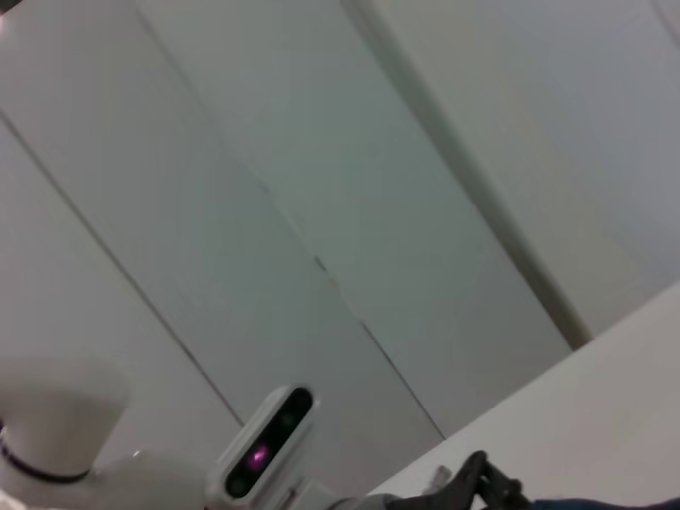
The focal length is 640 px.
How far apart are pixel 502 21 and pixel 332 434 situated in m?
0.97

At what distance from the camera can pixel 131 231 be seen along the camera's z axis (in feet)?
4.57

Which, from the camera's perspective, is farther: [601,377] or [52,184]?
[52,184]

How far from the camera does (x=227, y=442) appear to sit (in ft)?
4.83

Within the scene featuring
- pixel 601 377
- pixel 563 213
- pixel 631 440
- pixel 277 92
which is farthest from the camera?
pixel 277 92

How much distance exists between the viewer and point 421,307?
141.2cm

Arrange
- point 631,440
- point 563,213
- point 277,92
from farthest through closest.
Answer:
point 277,92, point 563,213, point 631,440

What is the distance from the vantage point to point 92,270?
4.588ft

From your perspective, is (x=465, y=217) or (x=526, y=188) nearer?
(x=526, y=188)

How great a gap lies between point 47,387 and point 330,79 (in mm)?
1020

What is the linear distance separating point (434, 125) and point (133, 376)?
85.6 centimetres

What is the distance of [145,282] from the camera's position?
1.41 meters

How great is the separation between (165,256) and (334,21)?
60.7 cm

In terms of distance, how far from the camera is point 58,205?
137.0 cm

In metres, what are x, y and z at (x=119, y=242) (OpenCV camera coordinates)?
(-0.490, -0.032, 1.392)

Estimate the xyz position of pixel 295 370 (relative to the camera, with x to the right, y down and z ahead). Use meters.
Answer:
(-0.116, 0.255, 1.451)

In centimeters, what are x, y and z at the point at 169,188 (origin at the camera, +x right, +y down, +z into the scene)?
(-38.1, -14.8, 138.4)

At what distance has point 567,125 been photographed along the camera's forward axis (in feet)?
2.90

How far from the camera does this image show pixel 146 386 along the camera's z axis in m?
1.45

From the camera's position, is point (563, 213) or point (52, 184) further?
point (52, 184)

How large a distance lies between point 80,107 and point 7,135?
0.516 ft

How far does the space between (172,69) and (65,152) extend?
0.28m

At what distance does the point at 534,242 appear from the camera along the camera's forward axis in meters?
1.31
